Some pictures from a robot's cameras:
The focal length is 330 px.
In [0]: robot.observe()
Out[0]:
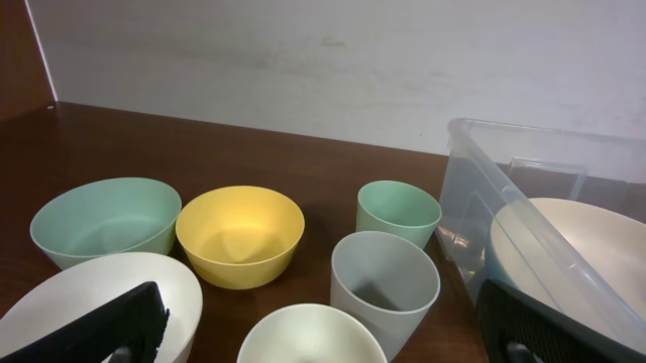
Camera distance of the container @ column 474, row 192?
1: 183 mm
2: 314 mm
2
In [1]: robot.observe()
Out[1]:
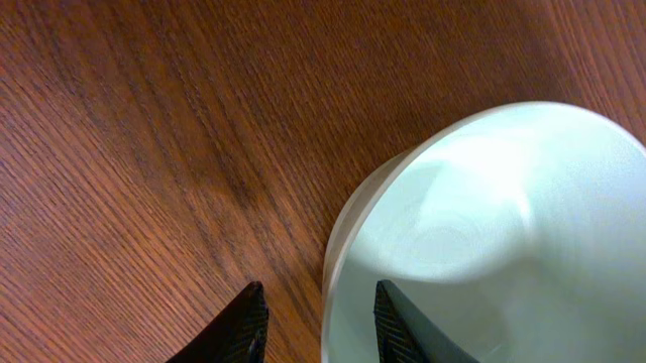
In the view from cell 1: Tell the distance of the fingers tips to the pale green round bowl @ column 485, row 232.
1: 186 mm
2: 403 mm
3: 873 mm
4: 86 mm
4
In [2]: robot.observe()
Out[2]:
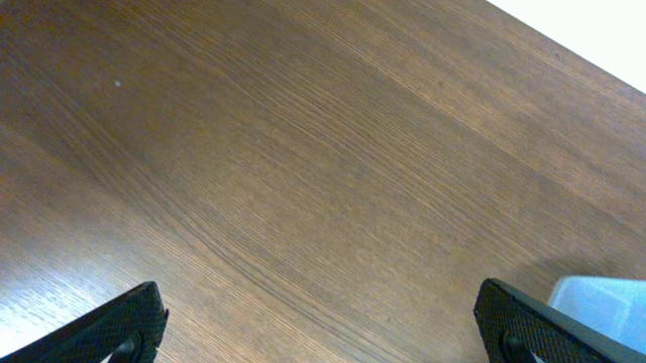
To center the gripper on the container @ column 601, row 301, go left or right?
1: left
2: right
2
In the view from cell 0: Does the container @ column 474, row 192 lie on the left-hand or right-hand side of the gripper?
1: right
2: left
1
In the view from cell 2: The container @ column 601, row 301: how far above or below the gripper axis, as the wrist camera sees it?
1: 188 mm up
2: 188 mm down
2
